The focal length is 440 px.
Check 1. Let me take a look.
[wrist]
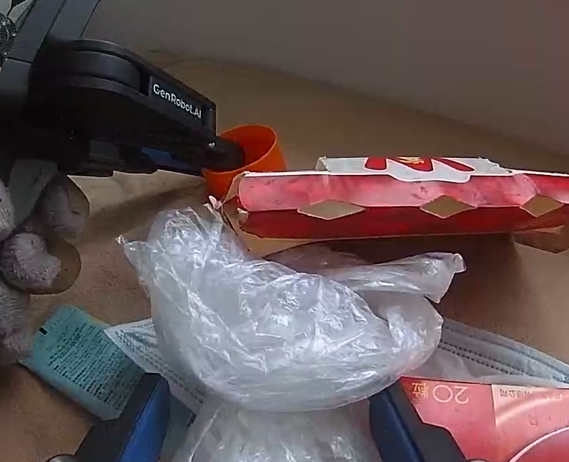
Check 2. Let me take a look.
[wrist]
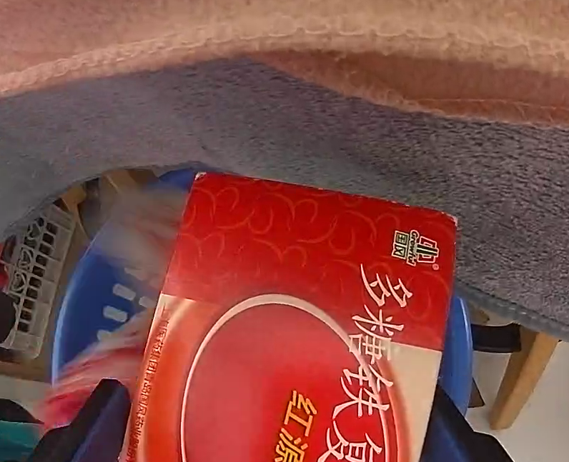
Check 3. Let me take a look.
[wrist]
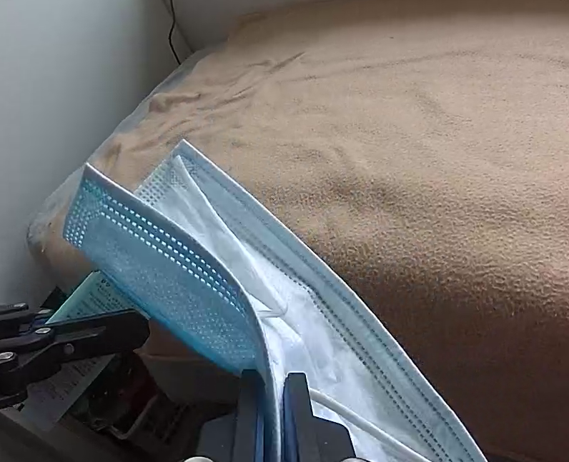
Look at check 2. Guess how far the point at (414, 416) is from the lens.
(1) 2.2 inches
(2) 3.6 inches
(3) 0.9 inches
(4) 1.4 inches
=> (2)
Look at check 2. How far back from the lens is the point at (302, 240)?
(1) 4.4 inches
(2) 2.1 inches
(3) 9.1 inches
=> (1)
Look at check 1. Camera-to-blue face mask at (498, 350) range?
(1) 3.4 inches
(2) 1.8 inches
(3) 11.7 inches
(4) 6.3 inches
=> (4)
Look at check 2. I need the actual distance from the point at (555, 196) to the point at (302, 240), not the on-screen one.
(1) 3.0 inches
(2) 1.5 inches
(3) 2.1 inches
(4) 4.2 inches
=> (1)
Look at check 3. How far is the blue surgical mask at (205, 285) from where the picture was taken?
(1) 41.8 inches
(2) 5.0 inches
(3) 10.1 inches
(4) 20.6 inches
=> (2)
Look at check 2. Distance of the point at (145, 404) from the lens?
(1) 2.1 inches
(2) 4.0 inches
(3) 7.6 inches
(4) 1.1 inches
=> (2)
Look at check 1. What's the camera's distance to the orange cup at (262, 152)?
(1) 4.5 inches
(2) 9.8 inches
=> (2)
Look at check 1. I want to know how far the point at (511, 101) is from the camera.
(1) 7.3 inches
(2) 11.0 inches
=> (2)
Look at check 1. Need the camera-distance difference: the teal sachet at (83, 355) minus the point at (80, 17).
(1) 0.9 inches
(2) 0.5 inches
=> (1)
